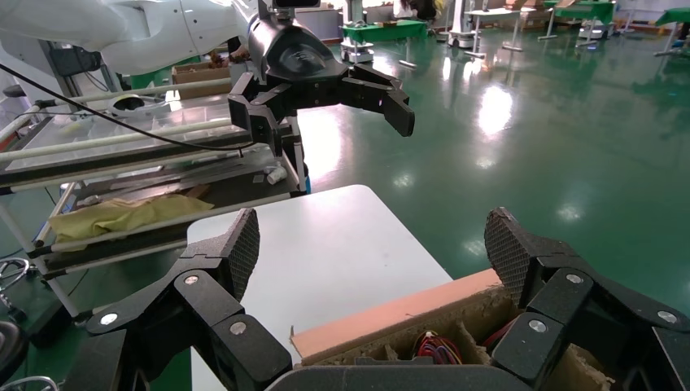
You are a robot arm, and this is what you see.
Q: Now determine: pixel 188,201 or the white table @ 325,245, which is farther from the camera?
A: Pixel 188,201 is the farther one.
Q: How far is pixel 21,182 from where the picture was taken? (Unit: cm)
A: 110.6 cm, roughly.
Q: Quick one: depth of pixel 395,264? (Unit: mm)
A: 829 mm, roughly.
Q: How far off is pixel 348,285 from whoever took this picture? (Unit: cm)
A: The camera is 77.8 cm from pixel 348,285.
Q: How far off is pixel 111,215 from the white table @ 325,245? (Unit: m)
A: About 0.919 m apart.
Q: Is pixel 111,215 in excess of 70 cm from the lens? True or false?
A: True
